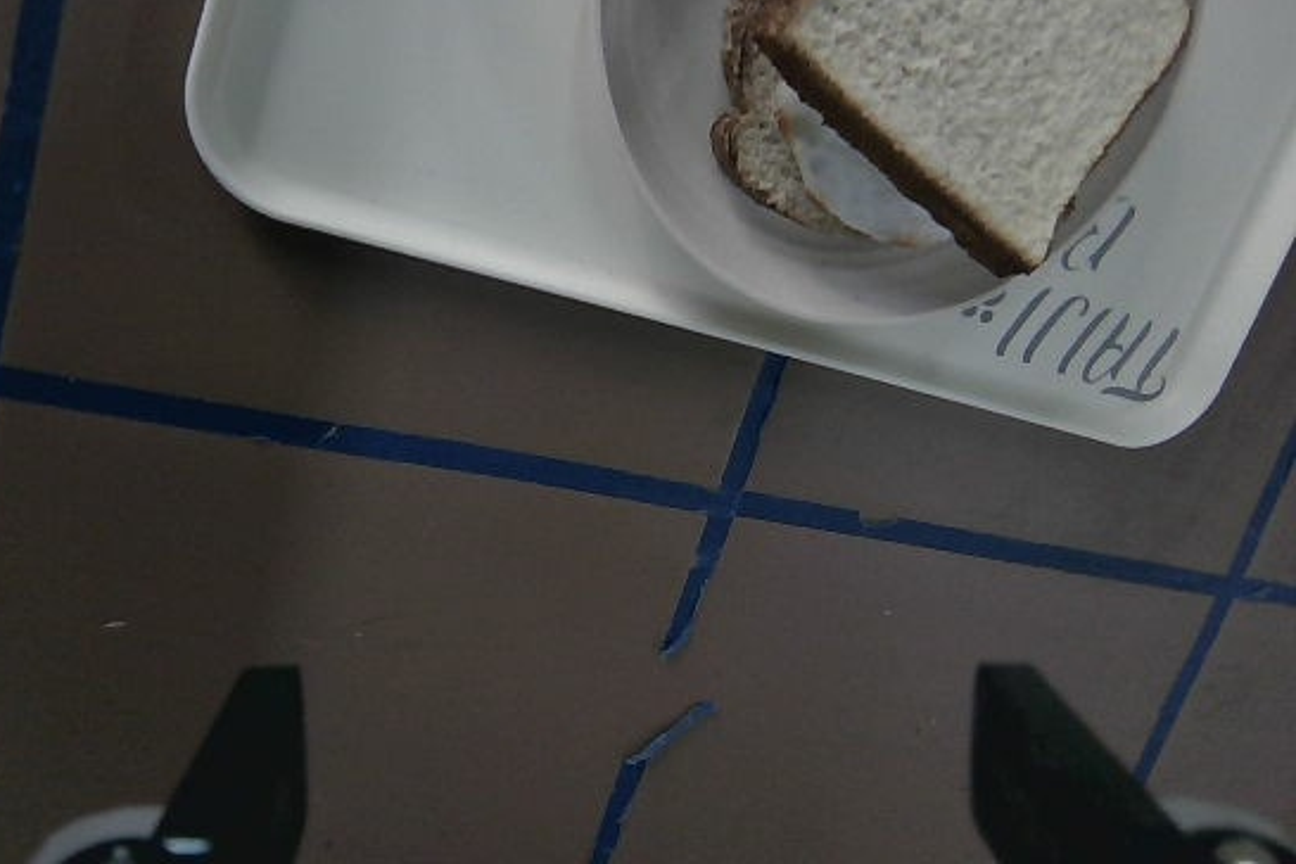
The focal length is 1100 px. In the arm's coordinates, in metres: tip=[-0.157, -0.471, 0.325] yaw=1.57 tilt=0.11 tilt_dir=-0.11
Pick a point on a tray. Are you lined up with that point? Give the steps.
Tray: pixel (397, 81)
Going straight down, the gripper lands at: (588, 340)
Error right in the picture ≈ -0.055 m
Error up in the picture ≈ 0.084 m
Picture right, in the arm's axes = (cos(yaw), sin(yaw)) = (cos(1.57), sin(1.57)) = (0.001, 1.000)
Picture up, in the arm's axes = (-sin(yaw), cos(yaw)) = (-1.000, 0.001)
Move = error right * picture right + error up * picture up = -0.055 * (0.001, 1.000) + 0.084 * (-1.000, 0.001) = (-0.084, -0.055) m
Goal = tip + move = (-0.157, -0.471) + (-0.084, -0.055) = (-0.241, -0.526) m
Distance to move = sqrt((-0.084)^2 + (-0.055)^2) = 0.100 m
Lined up (within 0.02 m)? 0.100 >= 0.02, so no
